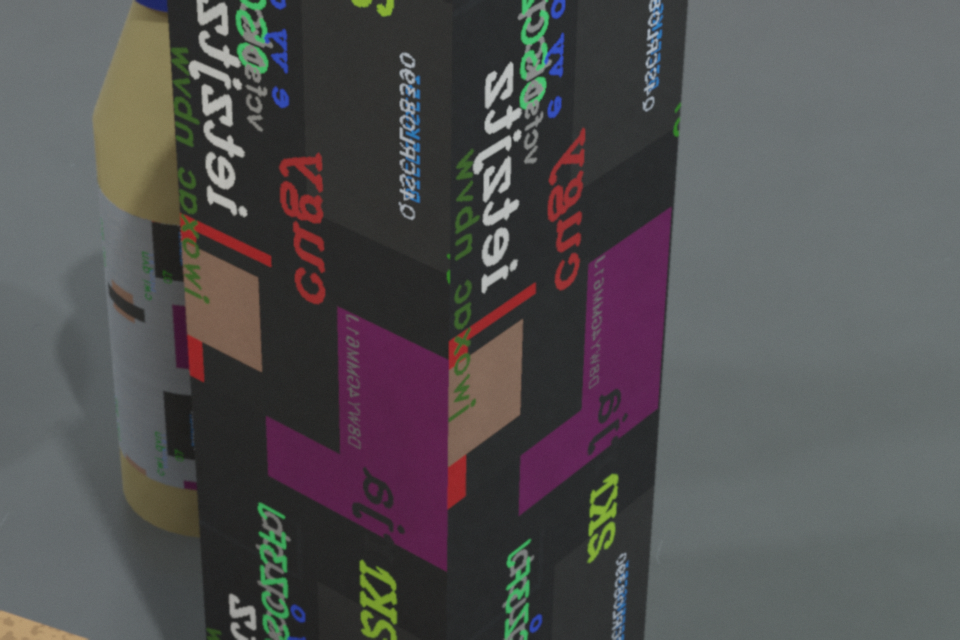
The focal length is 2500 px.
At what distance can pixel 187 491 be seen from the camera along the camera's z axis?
24.29 inches

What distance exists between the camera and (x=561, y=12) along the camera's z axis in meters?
0.44

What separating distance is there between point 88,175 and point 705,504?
23.8 cm

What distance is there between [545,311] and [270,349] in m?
0.06

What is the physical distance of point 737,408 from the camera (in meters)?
0.67

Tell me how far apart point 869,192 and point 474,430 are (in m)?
0.33

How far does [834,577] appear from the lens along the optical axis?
2.020 ft

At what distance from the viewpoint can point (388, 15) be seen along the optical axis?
42.5 cm

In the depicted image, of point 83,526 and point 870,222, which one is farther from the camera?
point 870,222

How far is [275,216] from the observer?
0.47 metres

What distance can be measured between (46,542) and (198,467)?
0.12 metres

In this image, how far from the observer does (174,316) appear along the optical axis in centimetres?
58.8

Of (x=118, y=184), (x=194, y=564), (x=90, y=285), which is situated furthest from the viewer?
(x=90, y=285)

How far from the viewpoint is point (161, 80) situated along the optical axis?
56.0 centimetres

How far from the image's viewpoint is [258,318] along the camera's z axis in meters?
0.49

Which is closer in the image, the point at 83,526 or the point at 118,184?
the point at 118,184

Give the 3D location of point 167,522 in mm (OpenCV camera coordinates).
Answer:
(-78, 51, 625)

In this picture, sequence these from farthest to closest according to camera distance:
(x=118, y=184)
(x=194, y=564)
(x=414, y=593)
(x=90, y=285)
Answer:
(x=90, y=285) → (x=194, y=564) → (x=118, y=184) → (x=414, y=593)

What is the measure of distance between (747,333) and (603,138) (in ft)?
0.80

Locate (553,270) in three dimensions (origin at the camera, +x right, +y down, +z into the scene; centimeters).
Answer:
(1.4, -0.9, 47.2)

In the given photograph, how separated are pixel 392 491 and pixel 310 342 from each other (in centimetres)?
3.3

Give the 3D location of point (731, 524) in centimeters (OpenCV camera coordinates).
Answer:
(6.4, 5.2, 63.2)
